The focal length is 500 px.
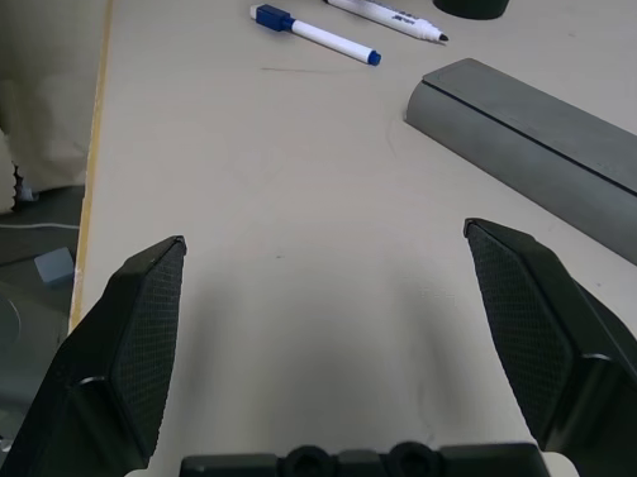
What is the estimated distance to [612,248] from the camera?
232 mm

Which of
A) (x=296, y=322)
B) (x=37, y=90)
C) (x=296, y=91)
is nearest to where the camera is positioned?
(x=296, y=322)

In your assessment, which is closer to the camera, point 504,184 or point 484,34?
point 504,184

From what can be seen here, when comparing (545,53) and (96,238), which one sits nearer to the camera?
(96,238)

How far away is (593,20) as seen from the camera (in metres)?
0.431

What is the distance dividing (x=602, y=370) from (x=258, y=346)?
0.408 feet

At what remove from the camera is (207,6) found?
0.370 m

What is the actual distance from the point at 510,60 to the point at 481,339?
9.82 inches

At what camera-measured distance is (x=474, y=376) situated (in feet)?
0.617

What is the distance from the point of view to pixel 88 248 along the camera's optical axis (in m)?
0.201

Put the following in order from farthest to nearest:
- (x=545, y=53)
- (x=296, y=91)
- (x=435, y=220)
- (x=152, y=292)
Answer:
(x=545, y=53) > (x=296, y=91) > (x=435, y=220) > (x=152, y=292)

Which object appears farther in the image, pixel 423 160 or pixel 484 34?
pixel 484 34

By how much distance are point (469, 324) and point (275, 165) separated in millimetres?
121

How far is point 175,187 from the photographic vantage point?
0.766ft

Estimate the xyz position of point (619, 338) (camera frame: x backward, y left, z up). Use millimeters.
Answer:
(-84, -49, -16)

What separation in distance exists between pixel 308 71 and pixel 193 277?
0.181 meters

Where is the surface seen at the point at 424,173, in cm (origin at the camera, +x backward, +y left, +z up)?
(-26.4, -5.6, 3.4)

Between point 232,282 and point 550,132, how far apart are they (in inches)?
6.55

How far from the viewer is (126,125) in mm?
258

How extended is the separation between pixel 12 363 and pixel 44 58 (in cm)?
87.4

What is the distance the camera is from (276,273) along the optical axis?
0.682 ft

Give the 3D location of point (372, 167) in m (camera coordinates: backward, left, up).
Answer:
(-0.262, -0.028, 0.037)

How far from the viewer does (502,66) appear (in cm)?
35.7
